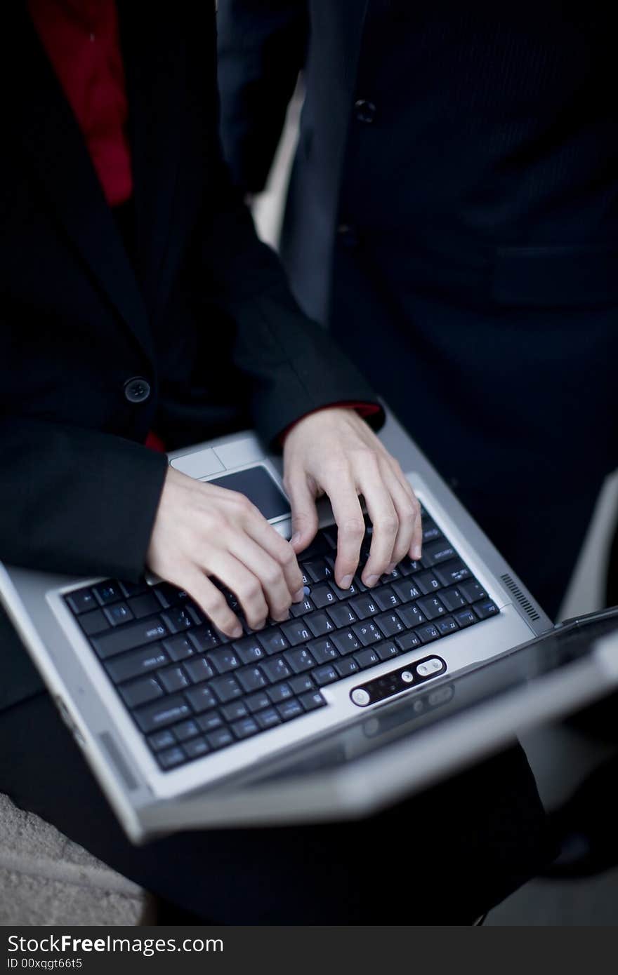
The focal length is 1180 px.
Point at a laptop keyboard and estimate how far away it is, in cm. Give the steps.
Pixel: (272, 659)
Opposite edges: (112, 680), (483, 592)
Size in the image = sqrt((483 - 112)^2 + (680 - 592)^2) = 381 px
Real size ≈ 23.8 cm
Depth = focal length * real size / size in the image = 1180 * 23.8 / 381 = 73.7 cm
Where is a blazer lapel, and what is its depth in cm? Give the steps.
Pixel: (153, 137)
Opposite edges: (150, 8), (156, 312)
Size in the image = sqrt((156 - 150)^2 + (312 - 8)^2) = 304 px
Real size ≈ 20.5 cm
Depth = focal length * real size / size in the image = 1180 * 20.5 / 304 = 79.6 cm
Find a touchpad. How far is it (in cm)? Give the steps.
Pixel: (255, 489)
Opposite edges: (209, 478), (290, 512)
Size in the image = sqrt((290 - 209)^2 + (512 - 478)^2) = 88 px
Real size ≈ 6.2 cm
Depth = focal length * real size / size in the image = 1180 * 6.2 / 88 = 83.1 cm
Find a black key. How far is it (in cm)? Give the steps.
Pixel: (129, 637)
Opposite edges: (94, 647), (165, 626)
Size in the image = sqrt((165 - 94)^2 + (647 - 626)^2) = 74 px
Real size ≈ 4.5 cm
Depth = focal length * real size / size in the image = 1180 * 4.5 / 74 = 71.8 cm
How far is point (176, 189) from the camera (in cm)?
81.6
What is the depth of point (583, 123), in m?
0.916
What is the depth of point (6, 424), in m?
0.767
